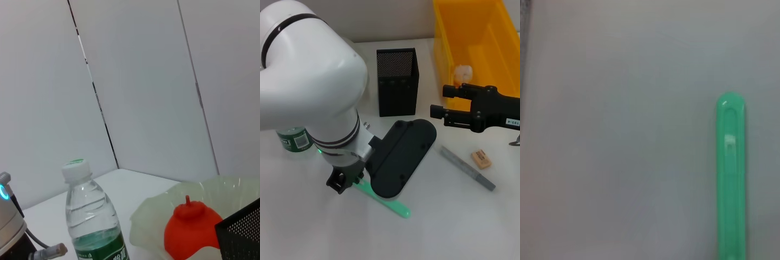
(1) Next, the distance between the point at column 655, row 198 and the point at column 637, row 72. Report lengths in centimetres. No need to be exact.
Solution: 8 centimeters
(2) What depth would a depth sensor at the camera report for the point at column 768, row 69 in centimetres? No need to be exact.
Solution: 18 centimeters
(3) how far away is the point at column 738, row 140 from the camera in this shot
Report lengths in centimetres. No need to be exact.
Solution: 18 centimeters
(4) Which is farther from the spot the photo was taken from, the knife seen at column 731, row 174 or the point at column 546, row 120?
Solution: The point at column 546, row 120
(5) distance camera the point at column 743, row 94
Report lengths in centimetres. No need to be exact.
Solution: 18 centimeters
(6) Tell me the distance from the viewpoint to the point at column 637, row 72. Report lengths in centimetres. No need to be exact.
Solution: 19 centimeters
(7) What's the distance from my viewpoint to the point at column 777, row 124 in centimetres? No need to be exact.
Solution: 18 centimeters
